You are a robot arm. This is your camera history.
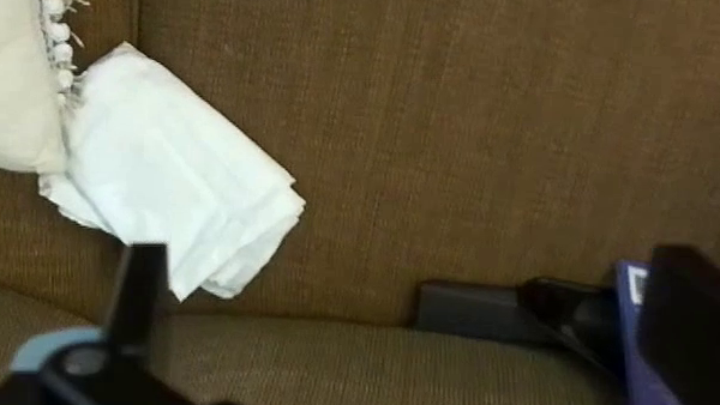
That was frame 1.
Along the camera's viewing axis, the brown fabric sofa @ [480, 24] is 63.6 cm out.
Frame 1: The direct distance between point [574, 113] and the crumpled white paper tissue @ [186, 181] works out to 29.1 cm.
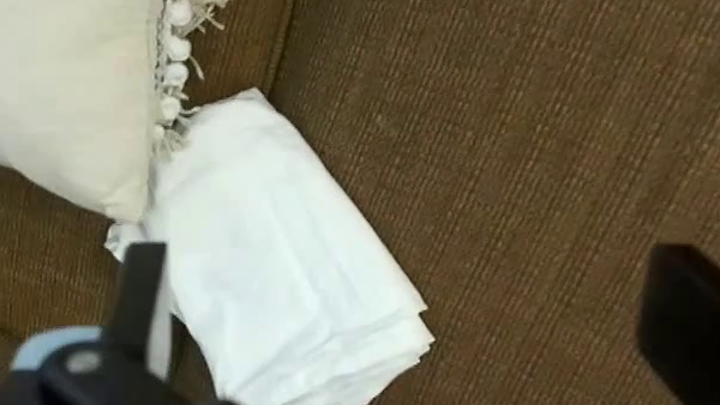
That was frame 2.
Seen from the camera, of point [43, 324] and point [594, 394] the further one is point [43, 324].
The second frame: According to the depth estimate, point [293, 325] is 53.1 cm from the camera.
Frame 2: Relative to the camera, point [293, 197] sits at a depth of 53.3 cm.
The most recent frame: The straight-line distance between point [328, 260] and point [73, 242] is 18.4 cm.
